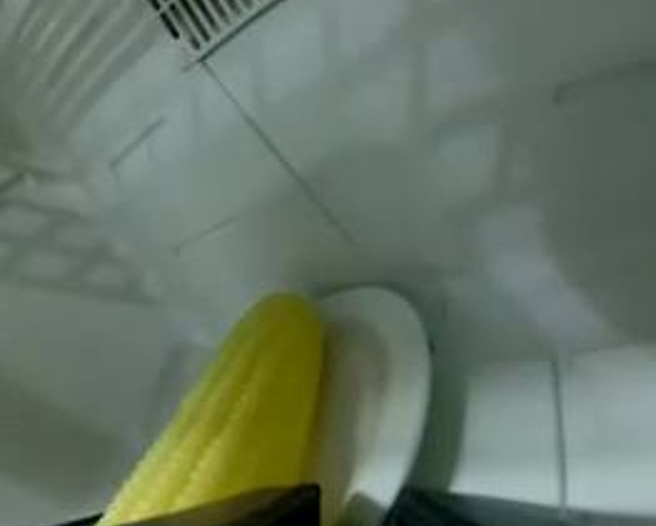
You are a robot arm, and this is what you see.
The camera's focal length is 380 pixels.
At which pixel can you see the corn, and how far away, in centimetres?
215,420, 11.9 centimetres

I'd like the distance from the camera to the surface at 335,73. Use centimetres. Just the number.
13.5

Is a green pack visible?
Nope.

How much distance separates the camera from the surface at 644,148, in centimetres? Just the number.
10.3

